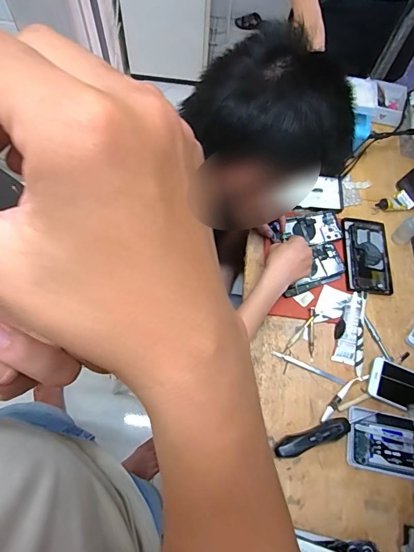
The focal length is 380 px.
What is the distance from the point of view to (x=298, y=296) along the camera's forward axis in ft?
2.496

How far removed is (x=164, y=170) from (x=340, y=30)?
3.252 ft

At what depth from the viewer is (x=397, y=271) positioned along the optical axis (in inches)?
31.19

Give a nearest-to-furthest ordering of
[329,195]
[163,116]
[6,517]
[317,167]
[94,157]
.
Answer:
1. [94,157]
2. [163,116]
3. [6,517]
4. [317,167]
5. [329,195]

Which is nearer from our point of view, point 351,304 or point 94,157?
point 94,157

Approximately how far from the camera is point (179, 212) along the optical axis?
0.397 ft

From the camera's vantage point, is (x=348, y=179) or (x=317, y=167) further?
(x=348, y=179)

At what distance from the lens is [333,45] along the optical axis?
902 mm

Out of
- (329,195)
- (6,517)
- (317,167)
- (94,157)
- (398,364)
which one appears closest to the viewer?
(94,157)

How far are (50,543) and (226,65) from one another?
53.5 centimetres

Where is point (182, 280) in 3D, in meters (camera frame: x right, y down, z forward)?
(-0.008, 0.002, 0.124)

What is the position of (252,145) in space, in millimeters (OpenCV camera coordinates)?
(59, -170, 489)

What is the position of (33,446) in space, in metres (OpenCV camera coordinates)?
(-0.165, 0.162, 0.357)

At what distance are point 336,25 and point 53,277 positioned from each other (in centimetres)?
101.8

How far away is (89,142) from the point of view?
0.095 metres

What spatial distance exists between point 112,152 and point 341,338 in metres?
0.694

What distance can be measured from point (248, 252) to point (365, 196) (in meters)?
0.308

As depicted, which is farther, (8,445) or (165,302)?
(8,445)

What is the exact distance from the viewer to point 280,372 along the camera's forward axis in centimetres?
70.8

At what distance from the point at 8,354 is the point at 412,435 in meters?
0.693

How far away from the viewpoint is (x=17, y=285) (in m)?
0.115

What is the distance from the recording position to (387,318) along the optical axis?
0.750 metres

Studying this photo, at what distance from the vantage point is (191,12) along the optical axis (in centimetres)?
166.5
